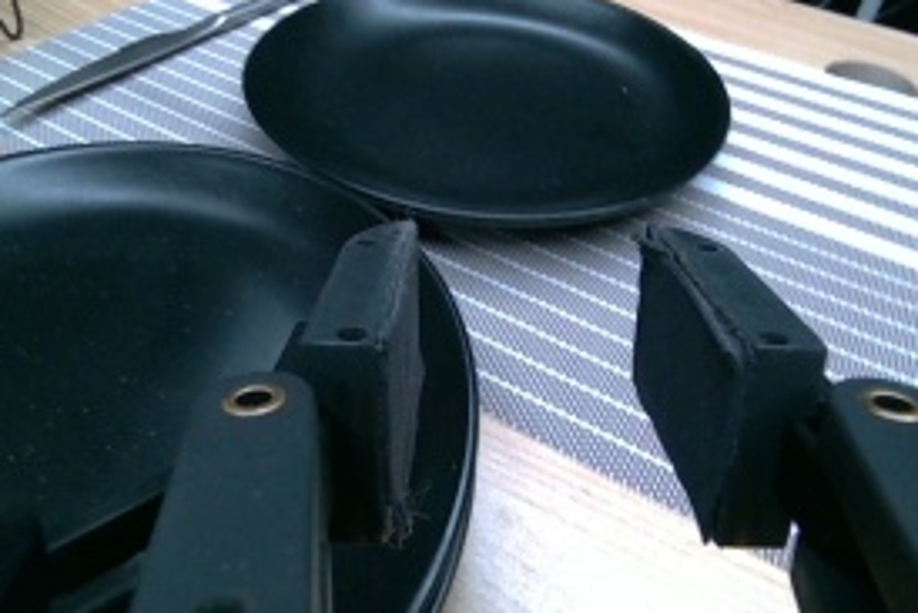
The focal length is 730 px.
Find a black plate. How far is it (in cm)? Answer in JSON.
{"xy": [494, 102], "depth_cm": 34.1}
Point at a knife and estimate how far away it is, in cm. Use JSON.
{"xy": [159, 45], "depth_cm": 36.8}
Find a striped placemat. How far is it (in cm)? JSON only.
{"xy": [849, 192], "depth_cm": 31.8}
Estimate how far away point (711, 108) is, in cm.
31.9
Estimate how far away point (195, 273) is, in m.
0.229
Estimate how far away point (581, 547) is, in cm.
19.2
